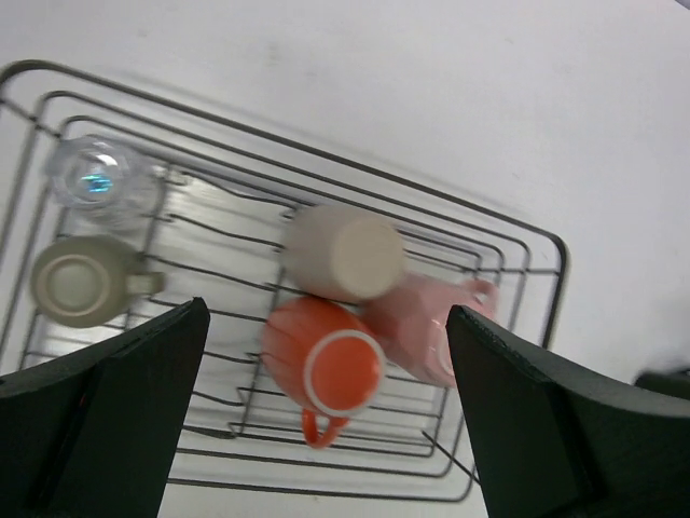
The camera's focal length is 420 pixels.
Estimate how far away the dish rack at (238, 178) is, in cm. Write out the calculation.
Actual span ≈ 32.1 cm
Opposite edges: (176, 482), (299, 141)
Span in pixels = √((299 − 176)² + (482 − 141)²) = 363 px
Depth = focal length × actual span ÷ span in pixels = 420 × 32.1 ÷ 363 = 37.1 cm
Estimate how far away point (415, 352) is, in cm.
29.6
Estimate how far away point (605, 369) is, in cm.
51.6
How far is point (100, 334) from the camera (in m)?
0.343
